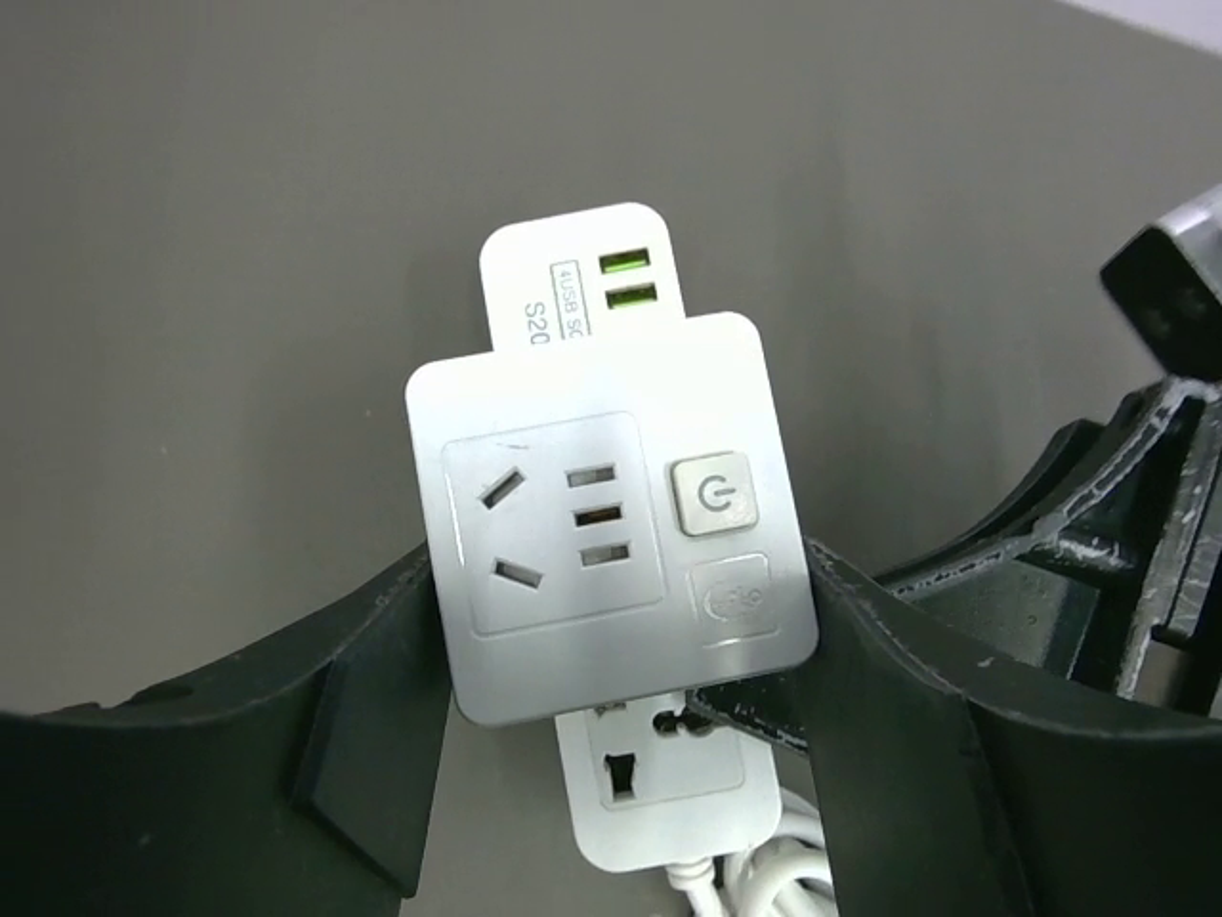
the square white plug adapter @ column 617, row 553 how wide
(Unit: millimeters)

58mm.

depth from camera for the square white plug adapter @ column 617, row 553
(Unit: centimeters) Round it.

12cm.

